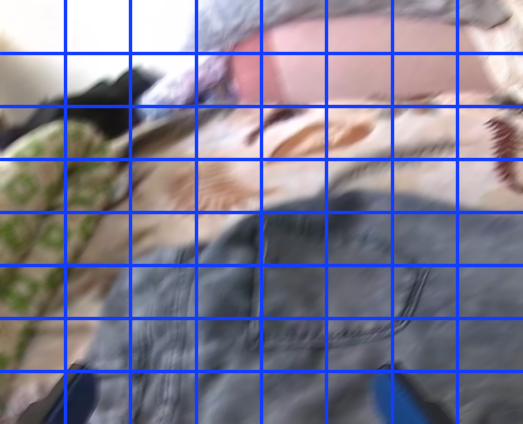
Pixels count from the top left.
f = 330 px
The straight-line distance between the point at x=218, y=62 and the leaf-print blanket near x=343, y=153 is thirty-eight centimetres.
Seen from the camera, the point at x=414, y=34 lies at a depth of fifty-three centimetres.
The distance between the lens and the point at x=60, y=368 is twenty-two centimetres.
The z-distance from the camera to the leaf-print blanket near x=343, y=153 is forty-three centimetres.
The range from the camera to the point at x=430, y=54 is fifty-three centimetres.
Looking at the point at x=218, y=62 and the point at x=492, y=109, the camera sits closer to the point at x=492, y=109.
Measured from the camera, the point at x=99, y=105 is sixty-five centimetres away.
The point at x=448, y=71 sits fifty-three centimetres from the camera.
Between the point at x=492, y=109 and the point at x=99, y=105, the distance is seventy-eight centimetres.
